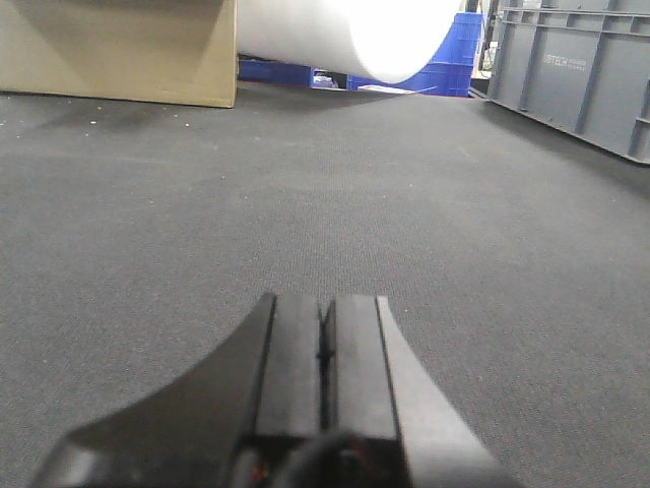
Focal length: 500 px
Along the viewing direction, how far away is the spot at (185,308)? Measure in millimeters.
Approximately 355 mm
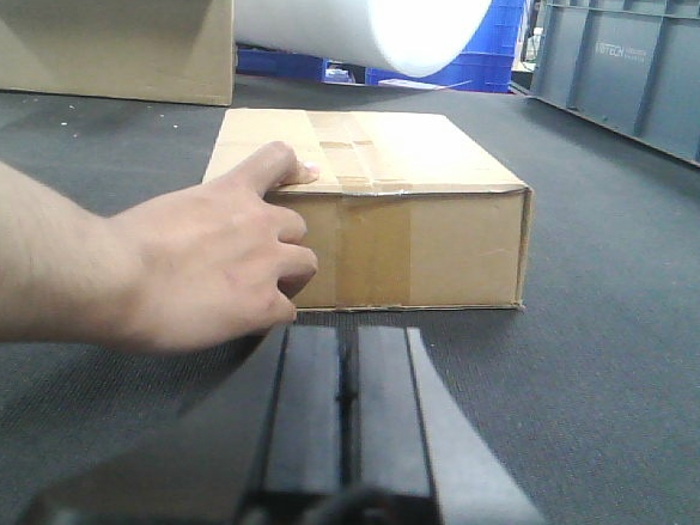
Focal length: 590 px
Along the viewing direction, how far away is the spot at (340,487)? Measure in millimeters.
Approximately 77 mm
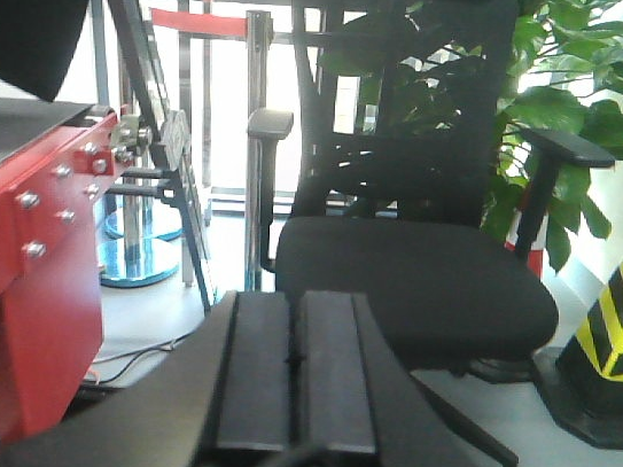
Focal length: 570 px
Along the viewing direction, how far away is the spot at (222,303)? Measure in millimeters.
Approximately 112 mm
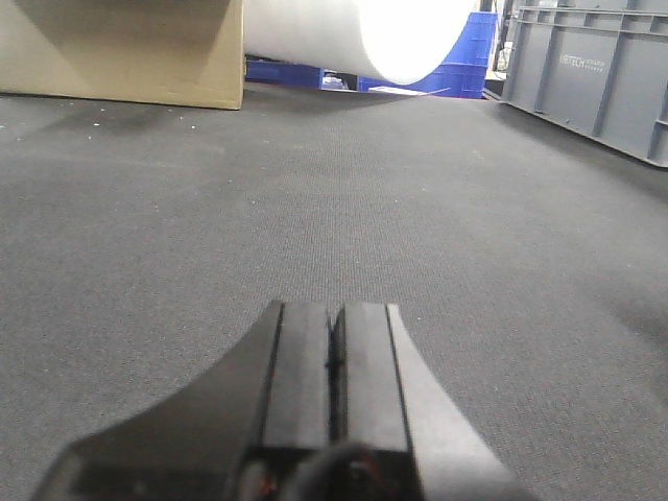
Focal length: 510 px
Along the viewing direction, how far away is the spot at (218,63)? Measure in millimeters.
Approximately 960 mm
